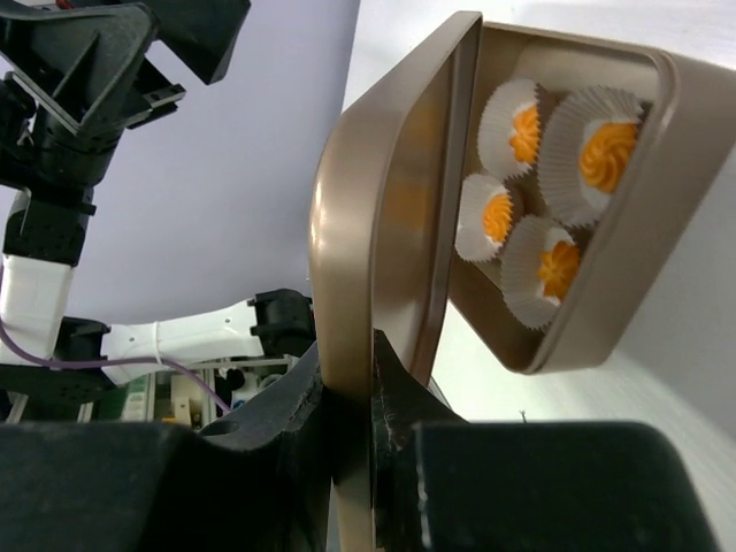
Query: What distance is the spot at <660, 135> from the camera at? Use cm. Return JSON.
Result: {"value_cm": 19.4}
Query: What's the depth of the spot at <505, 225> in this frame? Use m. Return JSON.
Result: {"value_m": 0.347}
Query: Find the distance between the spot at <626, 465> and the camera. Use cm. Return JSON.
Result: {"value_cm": 3.1}
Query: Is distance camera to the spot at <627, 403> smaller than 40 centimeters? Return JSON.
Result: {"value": true}
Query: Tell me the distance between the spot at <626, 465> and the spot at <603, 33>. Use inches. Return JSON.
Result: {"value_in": 12.9}
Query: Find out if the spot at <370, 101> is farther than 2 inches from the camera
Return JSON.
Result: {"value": true}
